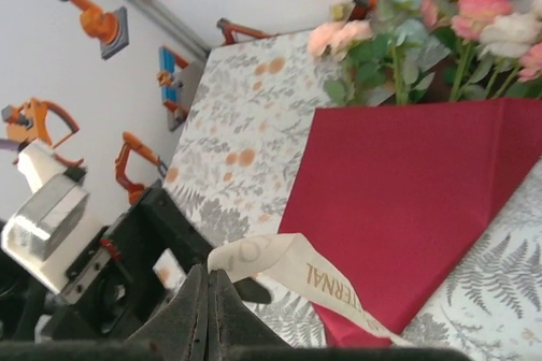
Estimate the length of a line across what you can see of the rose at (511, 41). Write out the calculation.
Real size ≈ 5.4 cm
Edge pixels: (510, 15), (512, 57)
Size in the image = √((512 − 510)² + (57 − 15)²) = 42 px
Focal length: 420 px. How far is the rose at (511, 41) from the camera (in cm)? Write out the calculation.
Depth = focal length × real size / size in the image = 420 × 5.4 / 42 = 54.0 cm
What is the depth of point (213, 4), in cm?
88.6
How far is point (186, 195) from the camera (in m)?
0.925
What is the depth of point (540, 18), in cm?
51.4
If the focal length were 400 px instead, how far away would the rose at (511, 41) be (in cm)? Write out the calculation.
Depth = focal length × real size / size in the image = 400 × 5.4 / 42 = 51.4 cm
